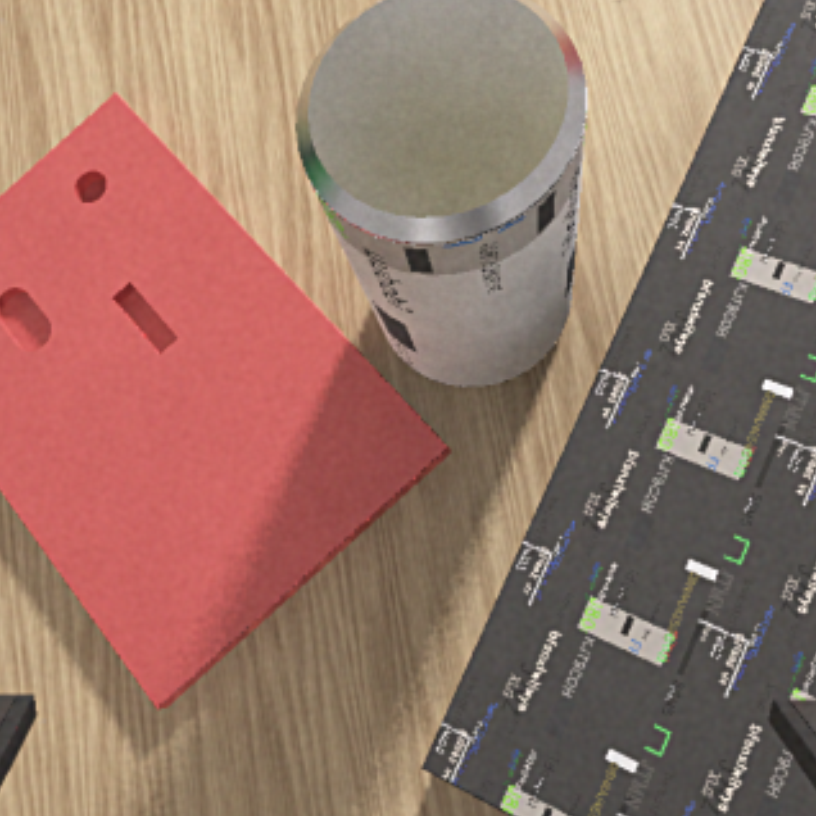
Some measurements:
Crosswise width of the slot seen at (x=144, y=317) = 1 centimetre
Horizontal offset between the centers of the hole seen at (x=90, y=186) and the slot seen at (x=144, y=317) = 6 centimetres
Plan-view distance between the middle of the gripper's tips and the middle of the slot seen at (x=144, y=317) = 17 centimetres
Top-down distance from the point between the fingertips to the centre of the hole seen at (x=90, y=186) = 23 centimetres
